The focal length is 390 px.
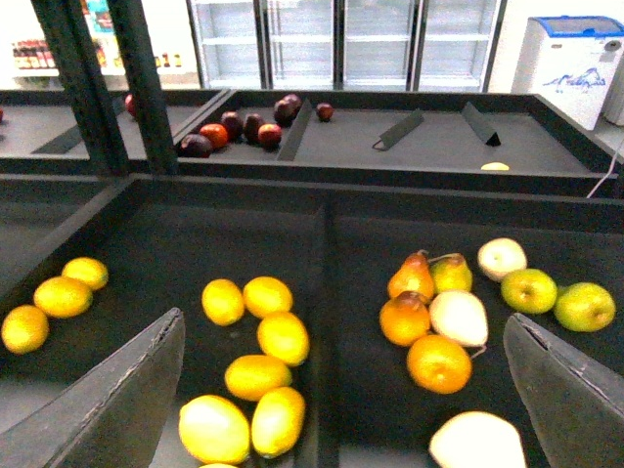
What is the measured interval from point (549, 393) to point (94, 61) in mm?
1019

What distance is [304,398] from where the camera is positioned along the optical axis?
19.03 inches

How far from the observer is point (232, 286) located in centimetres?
64.6

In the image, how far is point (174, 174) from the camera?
38.77 inches

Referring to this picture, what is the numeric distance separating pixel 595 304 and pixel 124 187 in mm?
951

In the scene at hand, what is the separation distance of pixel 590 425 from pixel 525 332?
0.023m

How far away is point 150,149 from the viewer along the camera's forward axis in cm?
94.1

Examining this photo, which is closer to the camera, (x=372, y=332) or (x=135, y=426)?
(x=135, y=426)

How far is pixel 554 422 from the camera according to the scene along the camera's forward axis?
0.082 metres

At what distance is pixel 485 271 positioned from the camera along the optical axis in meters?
0.699

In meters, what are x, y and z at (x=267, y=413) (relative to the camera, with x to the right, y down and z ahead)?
(-0.050, 0.204, 0.436)

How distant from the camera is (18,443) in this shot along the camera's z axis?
59 mm

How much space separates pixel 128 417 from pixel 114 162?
3.335ft

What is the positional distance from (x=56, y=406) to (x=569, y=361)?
0.098 metres

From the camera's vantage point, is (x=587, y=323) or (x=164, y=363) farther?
(x=587, y=323)

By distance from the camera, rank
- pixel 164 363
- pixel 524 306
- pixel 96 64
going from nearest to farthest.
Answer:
pixel 164 363, pixel 524 306, pixel 96 64

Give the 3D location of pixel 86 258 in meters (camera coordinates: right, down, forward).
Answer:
(-0.424, 0.046, 0.728)

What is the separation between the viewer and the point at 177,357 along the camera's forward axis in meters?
0.094

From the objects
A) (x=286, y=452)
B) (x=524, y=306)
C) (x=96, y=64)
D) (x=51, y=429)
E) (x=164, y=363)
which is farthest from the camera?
(x=96, y=64)

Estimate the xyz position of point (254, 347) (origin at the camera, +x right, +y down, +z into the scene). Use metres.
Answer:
(-0.087, 0.173, 0.593)

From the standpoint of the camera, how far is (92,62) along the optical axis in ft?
2.770

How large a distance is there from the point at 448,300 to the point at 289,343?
0.828ft

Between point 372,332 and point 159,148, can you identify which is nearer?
point 372,332
